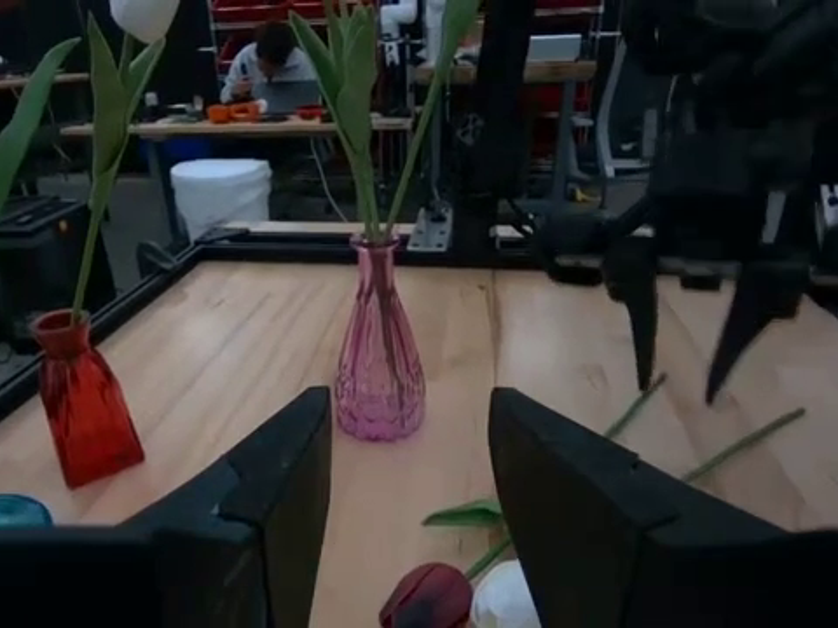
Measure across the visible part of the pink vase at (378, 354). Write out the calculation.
True span ≈ 14.0 cm
Edge pixels: (378, 246), (378, 440)
Span in the image = 440 - 246 = 194 px
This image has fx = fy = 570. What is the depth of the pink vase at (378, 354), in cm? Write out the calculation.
Distance from the camera = focal length * true span / span in the image = 570 * 14.0 / 194 = 41.1 cm
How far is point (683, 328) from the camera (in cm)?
54.5
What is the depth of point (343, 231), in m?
0.836
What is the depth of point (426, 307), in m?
0.611
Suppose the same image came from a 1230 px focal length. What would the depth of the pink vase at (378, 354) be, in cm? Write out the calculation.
Distance from the camera = focal length * true span / span in the image = 1230 * 14.0 / 194 = 88.8 cm
